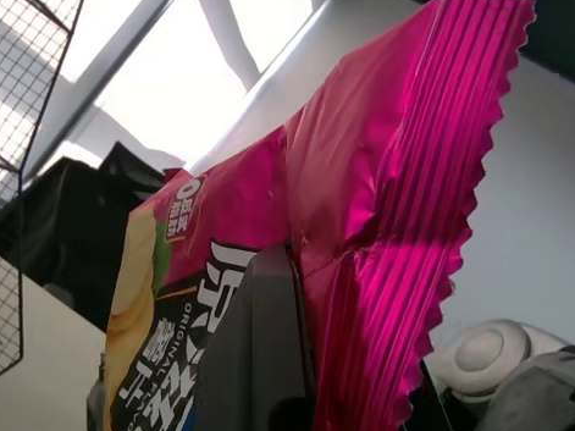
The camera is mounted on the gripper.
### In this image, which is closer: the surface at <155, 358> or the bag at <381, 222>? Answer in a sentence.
Between the surface at <155, 358> and the bag at <381, 222>, the one closer to the camera is the bag at <381, 222>.

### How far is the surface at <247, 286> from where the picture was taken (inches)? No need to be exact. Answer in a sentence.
The camera sees the surface at <247, 286> at a depth of 3 inches.

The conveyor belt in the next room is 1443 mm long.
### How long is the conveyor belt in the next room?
The conveyor belt in the next room is 1443 mm long.

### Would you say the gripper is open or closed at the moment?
Closed on an object

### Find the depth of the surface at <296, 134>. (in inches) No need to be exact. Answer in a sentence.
The surface at <296, 134> has a depth from the camera of 4 inches.

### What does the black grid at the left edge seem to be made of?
It looks like thin metal wire mesh.

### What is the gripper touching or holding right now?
A shiny pink packet

